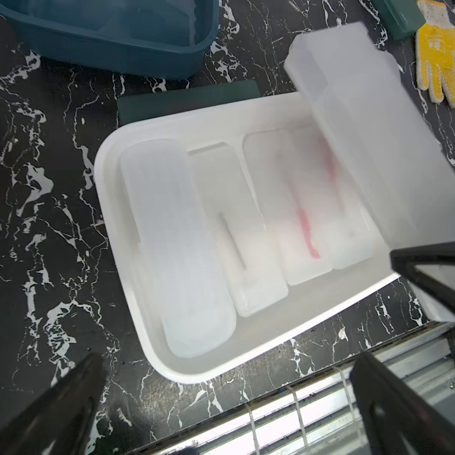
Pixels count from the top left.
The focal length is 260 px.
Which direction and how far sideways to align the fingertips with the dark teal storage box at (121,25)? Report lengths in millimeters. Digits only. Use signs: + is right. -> -152
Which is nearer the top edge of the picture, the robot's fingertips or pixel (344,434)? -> the robot's fingertips
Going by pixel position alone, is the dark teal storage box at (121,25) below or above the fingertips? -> above
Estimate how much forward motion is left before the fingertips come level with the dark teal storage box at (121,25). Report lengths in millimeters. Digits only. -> 371
